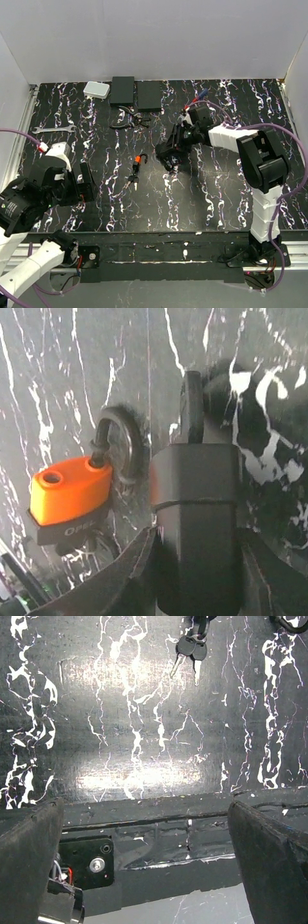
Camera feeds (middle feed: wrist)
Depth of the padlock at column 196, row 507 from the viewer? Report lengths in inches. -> The padlock at column 196, row 507 sits about 4.9 inches away.
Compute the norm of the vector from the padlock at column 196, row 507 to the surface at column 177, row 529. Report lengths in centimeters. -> About 0.9 centimeters.
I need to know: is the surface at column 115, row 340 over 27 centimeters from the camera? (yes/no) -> No
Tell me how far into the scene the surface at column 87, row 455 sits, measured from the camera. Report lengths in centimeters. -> Approximately 23.6 centimeters.
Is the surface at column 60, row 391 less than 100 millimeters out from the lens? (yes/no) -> No
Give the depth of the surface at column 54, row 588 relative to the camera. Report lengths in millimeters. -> Depth: 460 millimeters.
